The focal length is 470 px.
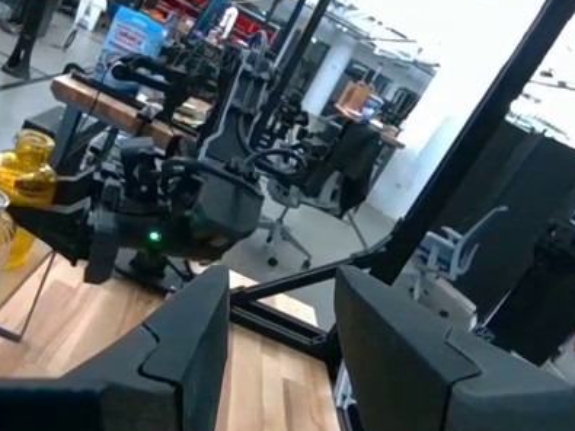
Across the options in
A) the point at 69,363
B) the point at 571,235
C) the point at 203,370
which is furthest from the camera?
the point at 571,235

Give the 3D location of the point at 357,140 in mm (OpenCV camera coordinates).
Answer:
(428, -469, 2978)

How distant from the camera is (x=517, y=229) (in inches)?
151.74

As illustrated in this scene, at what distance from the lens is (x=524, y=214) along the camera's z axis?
384.8cm

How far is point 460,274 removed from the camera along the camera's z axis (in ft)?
12.778

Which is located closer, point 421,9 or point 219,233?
point 219,233

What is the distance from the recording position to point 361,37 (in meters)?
4.831

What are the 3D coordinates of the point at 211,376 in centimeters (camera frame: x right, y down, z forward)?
(-1.3, 2.7, 7.8)

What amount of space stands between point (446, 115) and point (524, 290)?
4.087 metres

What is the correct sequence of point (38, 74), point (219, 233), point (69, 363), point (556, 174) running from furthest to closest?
point (38, 74), point (556, 174), point (69, 363), point (219, 233)

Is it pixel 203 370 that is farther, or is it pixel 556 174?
pixel 556 174

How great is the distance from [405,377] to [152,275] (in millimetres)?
750

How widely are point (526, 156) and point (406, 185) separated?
1164 mm

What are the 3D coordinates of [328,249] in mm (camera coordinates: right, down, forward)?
(326, 278, 3934)

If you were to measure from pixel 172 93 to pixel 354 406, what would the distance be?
1371mm

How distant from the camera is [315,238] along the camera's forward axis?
3998 millimetres

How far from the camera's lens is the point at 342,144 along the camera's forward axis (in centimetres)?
289.7

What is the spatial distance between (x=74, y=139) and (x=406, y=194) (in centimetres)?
356.5

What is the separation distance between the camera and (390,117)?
4.874 m

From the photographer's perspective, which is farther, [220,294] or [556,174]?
[556,174]

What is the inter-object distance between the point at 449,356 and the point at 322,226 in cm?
433.7

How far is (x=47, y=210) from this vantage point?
390 mm

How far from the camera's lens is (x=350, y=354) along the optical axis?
3.80 inches
